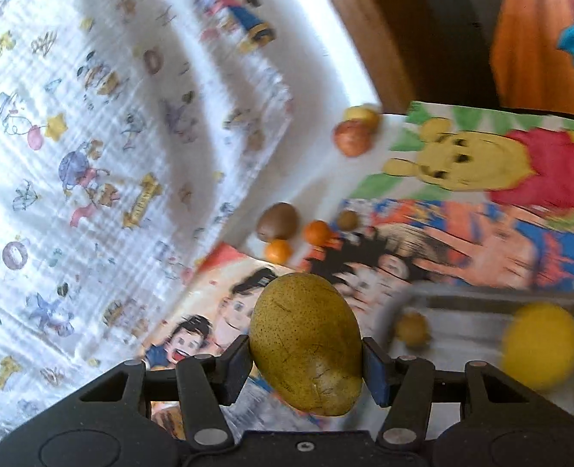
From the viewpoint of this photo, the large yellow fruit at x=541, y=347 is 0.141 metres away.
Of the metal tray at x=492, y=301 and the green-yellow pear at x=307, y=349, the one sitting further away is the metal tray.
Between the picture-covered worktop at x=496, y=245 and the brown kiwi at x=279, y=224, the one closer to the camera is the picture-covered worktop.
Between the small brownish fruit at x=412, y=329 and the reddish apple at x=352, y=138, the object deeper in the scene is the reddish apple.
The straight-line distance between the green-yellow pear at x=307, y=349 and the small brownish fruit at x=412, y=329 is 0.156 metres.
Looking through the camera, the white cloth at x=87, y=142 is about 0.301 metres away.
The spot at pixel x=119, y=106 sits 0.313 metres from the camera.
